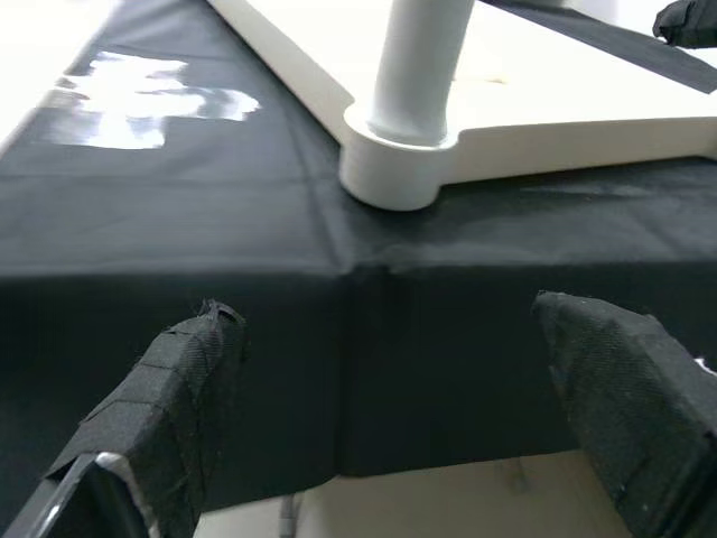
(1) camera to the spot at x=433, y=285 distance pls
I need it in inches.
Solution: 7.8 inches
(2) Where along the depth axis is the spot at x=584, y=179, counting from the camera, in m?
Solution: 0.294 metres
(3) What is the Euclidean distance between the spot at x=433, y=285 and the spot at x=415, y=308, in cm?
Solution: 1.3 centimetres
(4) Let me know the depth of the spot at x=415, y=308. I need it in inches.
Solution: 8.0 inches
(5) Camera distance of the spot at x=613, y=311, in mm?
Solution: 83 millimetres
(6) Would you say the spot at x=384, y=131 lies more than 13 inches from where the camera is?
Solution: no
